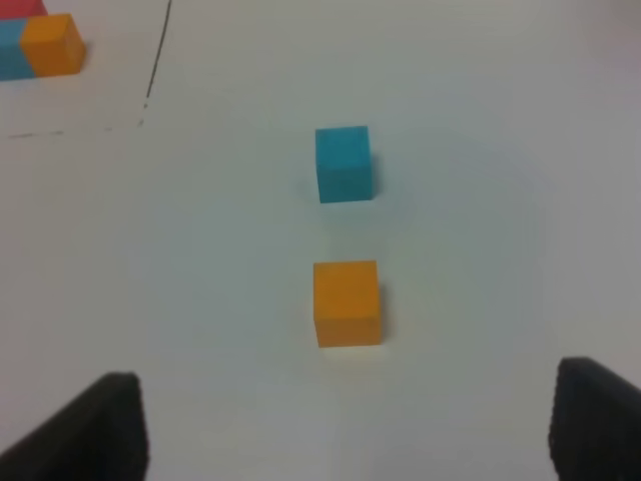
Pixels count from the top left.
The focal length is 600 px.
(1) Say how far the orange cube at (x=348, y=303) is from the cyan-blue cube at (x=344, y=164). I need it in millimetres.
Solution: The 3D distance between the orange cube at (x=348, y=303) and the cyan-blue cube at (x=344, y=164) comes to 115 mm.
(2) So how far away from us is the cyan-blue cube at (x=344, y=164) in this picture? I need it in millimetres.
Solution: From the viewpoint of this photo, the cyan-blue cube at (x=344, y=164) is 432 mm away.
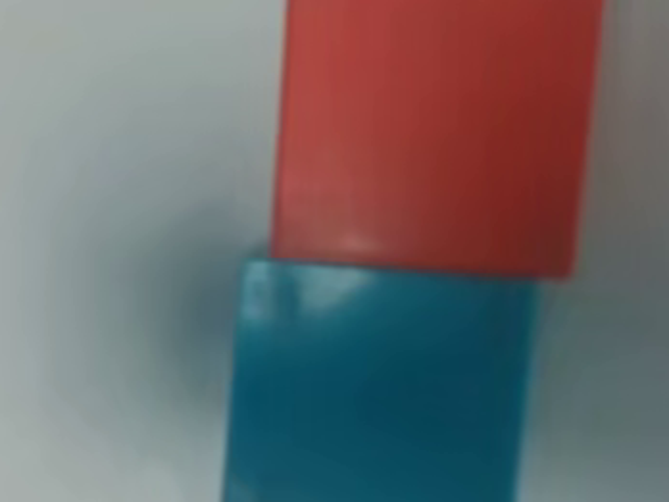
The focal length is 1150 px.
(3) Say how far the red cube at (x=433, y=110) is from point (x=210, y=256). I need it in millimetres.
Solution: The 3D distance between the red cube at (x=433, y=110) and point (x=210, y=256) comes to 55 mm.
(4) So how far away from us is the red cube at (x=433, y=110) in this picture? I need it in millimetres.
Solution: From the viewpoint of this photo, the red cube at (x=433, y=110) is 162 mm away.
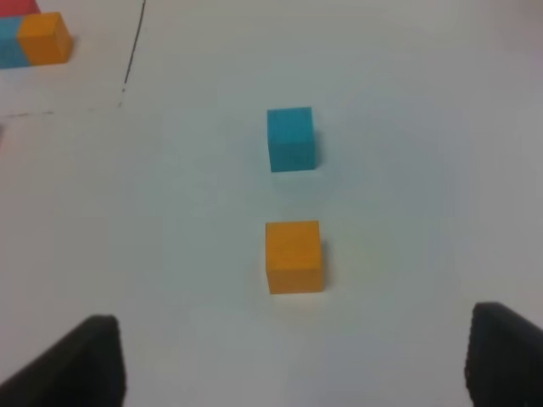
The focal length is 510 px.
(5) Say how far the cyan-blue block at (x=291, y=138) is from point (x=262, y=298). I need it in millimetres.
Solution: The 3D distance between the cyan-blue block at (x=291, y=138) and point (x=262, y=298) comes to 138 mm.
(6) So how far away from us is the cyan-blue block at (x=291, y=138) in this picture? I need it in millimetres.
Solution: From the viewpoint of this photo, the cyan-blue block at (x=291, y=138) is 433 mm away.
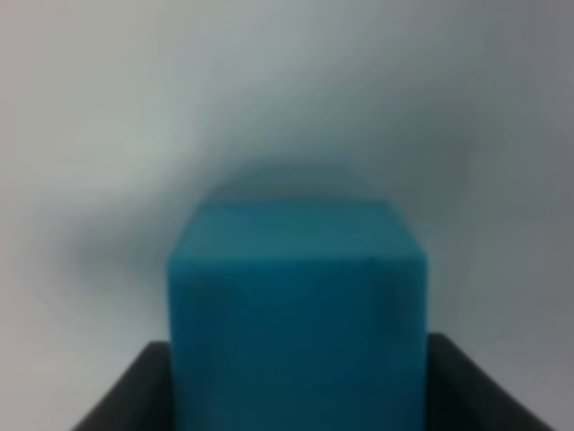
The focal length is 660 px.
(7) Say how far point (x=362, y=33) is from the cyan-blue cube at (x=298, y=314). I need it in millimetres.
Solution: The 3D distance between point (x=362, y=33) and the cyan-blue cube at (x=298, y=314) comes to 63 mm.
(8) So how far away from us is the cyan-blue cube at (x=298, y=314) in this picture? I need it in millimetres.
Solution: From the viewpoint of this photo, the cyan-blue cube at (x=298, y=314) is 104 mm away.
